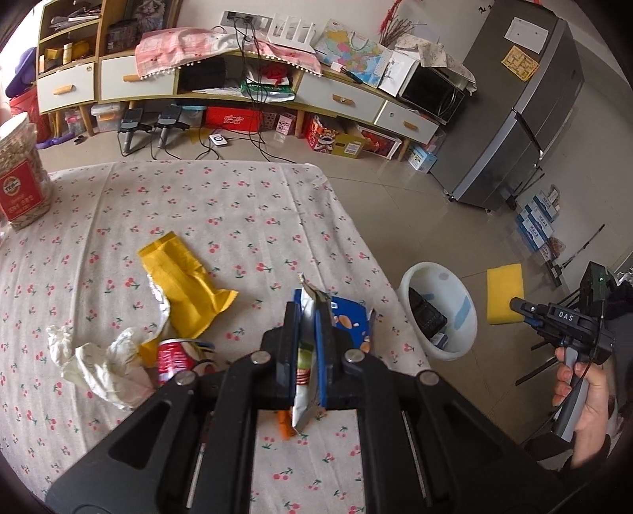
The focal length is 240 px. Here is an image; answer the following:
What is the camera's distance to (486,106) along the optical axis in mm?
1034

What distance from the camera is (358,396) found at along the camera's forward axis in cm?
6.1

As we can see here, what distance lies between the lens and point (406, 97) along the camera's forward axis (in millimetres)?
1044

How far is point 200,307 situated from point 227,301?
0.029 metres

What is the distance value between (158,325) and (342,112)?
1232mm

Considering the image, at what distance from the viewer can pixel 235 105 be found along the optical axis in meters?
0.981

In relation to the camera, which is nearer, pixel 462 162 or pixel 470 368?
pixel 470 368

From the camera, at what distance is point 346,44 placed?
37.63 inches

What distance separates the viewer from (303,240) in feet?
1.084

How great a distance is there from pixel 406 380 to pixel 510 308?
293mm

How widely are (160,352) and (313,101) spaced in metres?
1.175

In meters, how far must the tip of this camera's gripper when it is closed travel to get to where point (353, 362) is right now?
0.062

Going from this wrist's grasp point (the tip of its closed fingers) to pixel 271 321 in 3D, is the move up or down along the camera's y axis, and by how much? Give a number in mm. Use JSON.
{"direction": "down", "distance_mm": 42}

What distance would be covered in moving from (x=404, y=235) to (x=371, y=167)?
20.07 inches

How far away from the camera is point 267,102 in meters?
0.931

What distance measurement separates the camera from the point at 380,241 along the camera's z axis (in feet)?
2.980

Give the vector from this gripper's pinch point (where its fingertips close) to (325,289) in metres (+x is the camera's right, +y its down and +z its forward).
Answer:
(0.024, 0.015, 0.164)

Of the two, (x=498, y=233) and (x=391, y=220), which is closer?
(x=391, y=220)

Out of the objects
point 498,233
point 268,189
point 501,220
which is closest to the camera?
point 268,189

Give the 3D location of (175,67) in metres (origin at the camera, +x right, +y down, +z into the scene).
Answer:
(-0.527, -0.731, 0.673)

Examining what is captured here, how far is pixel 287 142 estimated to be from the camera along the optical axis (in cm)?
114.9

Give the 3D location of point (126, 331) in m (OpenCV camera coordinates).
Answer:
(-0.169, 0.078, 0.173)

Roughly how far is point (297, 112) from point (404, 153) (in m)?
0.814

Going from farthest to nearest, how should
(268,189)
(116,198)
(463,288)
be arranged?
1. (463,288)
2. (268,189)
3. (116,198)

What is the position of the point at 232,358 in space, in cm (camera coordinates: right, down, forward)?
(-7.1, 10.6, 21.0)

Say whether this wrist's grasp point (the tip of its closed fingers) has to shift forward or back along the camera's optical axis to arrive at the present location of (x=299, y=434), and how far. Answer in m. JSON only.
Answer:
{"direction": "forward", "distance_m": 0.050}

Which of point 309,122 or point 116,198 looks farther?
point 309,122
